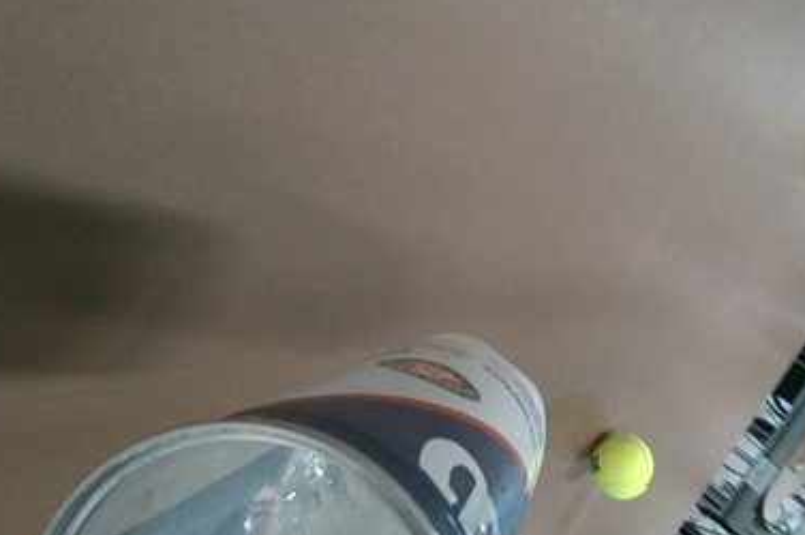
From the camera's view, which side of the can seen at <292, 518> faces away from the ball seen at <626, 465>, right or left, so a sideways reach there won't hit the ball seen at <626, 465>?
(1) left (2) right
(1)
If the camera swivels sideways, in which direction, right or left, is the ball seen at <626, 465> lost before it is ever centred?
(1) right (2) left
(2)
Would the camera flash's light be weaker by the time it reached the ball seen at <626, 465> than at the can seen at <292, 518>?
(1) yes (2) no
(1)
